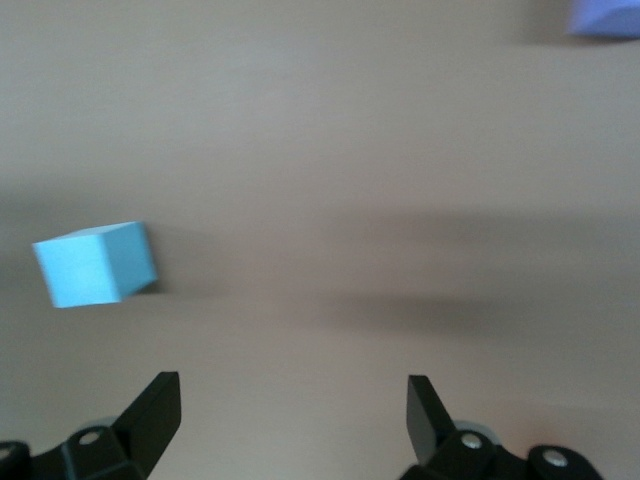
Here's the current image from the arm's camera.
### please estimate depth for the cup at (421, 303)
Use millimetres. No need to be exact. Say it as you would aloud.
cup not found

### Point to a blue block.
(95, 264)

